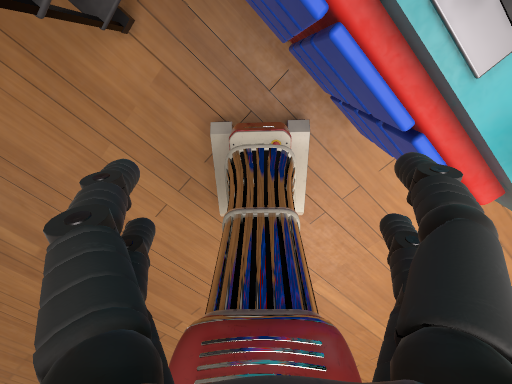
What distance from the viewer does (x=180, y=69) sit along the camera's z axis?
1156 mm

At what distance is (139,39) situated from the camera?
3.608 ft

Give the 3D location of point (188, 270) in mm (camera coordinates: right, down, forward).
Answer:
(-499, 580, 1793)

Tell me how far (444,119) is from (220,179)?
99.5 cm

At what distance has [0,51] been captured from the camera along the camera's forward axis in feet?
3.710

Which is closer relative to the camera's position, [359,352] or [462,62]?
[462,62]

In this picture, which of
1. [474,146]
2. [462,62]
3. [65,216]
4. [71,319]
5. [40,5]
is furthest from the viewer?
[40,5]

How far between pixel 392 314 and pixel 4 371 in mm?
4067

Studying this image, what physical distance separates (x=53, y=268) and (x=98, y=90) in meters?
1.459

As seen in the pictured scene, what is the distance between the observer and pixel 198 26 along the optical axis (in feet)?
3.520

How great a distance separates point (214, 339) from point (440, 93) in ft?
1.931

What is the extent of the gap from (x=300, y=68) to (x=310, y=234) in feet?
3.273

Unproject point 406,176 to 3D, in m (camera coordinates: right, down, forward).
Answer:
(0.069, -0.007, 0.112)

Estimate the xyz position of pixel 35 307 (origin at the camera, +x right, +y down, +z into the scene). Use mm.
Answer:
(-1841, 964, 2026)

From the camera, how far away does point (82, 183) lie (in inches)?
3.88

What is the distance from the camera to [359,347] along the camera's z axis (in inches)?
87.93

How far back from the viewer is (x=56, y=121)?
4.208ft

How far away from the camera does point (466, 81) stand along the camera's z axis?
1.267ft

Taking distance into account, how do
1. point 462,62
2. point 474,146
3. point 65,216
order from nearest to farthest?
point 65,216
point 462,62
point 474,146

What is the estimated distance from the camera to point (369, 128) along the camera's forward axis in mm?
820

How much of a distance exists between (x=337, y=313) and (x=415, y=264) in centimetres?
226.9

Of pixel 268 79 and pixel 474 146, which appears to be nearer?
pixel 474 146
